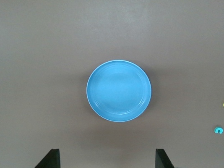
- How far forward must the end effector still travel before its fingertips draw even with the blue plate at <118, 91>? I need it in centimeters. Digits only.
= 35.6
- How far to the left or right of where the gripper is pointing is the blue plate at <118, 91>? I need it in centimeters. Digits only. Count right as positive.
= 1.1
